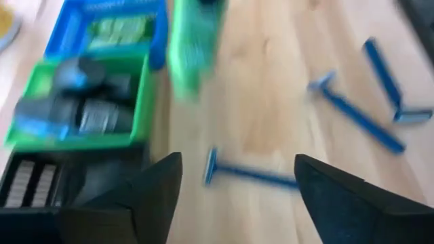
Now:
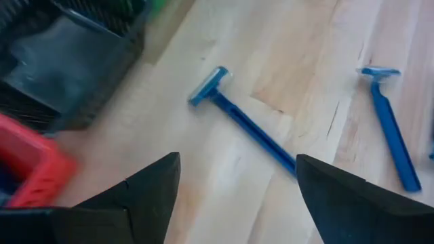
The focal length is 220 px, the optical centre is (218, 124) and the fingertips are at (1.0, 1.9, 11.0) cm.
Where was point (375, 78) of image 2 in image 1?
[321, 88]
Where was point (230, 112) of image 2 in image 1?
[235, 173]
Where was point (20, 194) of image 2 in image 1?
out of view
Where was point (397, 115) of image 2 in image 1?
[355, 100]
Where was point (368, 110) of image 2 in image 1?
[331, 110]
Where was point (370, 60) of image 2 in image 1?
[311, 73]
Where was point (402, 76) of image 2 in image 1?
[339, 71]
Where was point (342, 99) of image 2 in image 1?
[309, 113]
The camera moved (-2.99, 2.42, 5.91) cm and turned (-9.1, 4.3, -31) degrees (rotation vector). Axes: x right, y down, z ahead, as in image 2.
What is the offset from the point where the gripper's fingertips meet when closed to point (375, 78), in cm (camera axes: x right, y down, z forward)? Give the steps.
In image 1: (321, 88)
Lens distortion: small
With the camera's turn undone = (321, 88) rotated by (9.1, -4.3, 31) degrees = (317, 109)
Disparity in x = 317 - 375 = -58 px
Pixels from centre = 317 - 218 = 99 px
Depth = (focal length × move right - pixels from centre × move ahead) / disparity = (220 × (-2.99) - 99 × 5.91) / (-58) = (-657.8 - 585.09) / (-58) = -1242.89 / (-58) = 21.4 cm
Right of the camera = (x - centre x) × depth / focal length = (375 - 218) × 21.4 / 220 = 15.3 cm
Down from the camera = (y - centre y) × depth / focal length = (78 - 124) × 21.4 / 220 = -4.5 cm
From the fingertips = (right, down, depth) - fingertips = (15.3, -4.5, 21.4) - (1.0, 1.9, 11.0) = (14.3, -6.4, 10.4) cm
If I closed now, would that point be between the fingertips? no
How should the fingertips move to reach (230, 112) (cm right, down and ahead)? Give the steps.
In image 1: (235, 173)
Lens distortion: small
With the camera's turn undone = (235, 173) rotated by (9.1, -4.3, 31) degrees = (201, 136)
Disparity in x = 201 - 230 = -29 px
Pixels from centre = 201 - 218 = -17 px
Depth = (focal length × move right - pixels from centre × move ahead) / disparity = (220 × (-2.99) - (-17) × 5.91) / (-29) = (-657.8 - (-100.47)) / (-29) = -557.33 / (-29) = 19.2 cm
Right of the camera = (x - centre x) × depth / focal length = (230 - 218) × 19.2 / 220 = 1.0 cm
Down from the camera = (y - centre y) × depth / focal length = (112 - 124) × 19.2 / 220 = -1.0 cm
From the fingertips = (right, down, depth) - fingertips = (1.0, -1.0, 19.2) - (1.0, 1.9, 11.0) = (0.0, -2.9, 8.2) cm
If I closed now, would that point be between the fingertips? no
